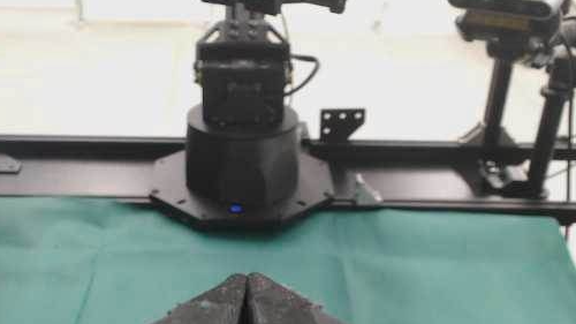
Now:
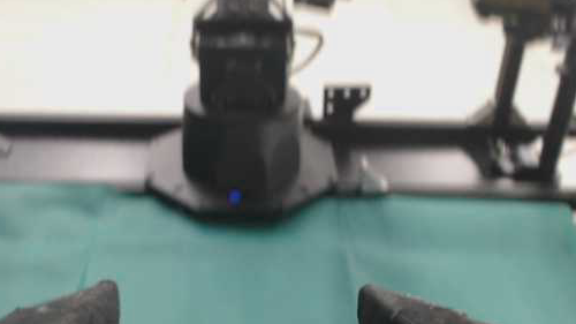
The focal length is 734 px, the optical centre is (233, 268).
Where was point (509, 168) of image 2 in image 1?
[498, 185]
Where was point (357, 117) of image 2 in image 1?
[353, 137]
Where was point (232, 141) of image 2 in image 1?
[233, 156]
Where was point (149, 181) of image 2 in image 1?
[153, 196]
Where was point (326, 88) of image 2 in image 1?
[323, 112]
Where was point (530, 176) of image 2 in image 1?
[518, 193]
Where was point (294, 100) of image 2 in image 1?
[292, 120]
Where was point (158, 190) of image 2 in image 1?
[162, 204]
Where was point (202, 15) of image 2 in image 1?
[205, 40]
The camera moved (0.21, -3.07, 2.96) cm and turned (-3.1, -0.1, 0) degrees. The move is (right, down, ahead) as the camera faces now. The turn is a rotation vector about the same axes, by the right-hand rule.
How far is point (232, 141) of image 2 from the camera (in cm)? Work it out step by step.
Same point in image 1: (233, 156)
Lens distortion: small
With the camera's turn undone = (233, 156) rotated by (3.1, 0.1, 0) degrees = (234, 115)
Shift in y = 115 − 141 = -26 px
Pixels from centre = 115 − 268 = -153 px
Depth = (focal length × move down − pixels from centre × move ahead) ÷ shift = (734 × (-3.07) − (-153) × 2.96) ÷ (-26) = (-2253.38 − (-452.88)) ÷ (-26) = -1800.5 ÷ (-26) = 69.2 cm
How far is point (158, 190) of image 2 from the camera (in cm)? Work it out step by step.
Same point in image 1: (162, 204)
Lens distortion: small
With the camera's turn undone = (162, 204) rotated by (3.1, 0.1, 0) degrees = (163, 164)
Shift in y = 164 − 190 = -26 px
Pixels from centre = 164 − 268 = -104 px
Depth = (focal length × move down − pixels from centre × move ahead) ÷ shift = (734 × (-3.07) − (-104) × 2.96) ÷ (-26) = (-2253.38 − (-307.84)) ÷ (-26) = -1945.54 ÷ (-26) = 74.8 cm
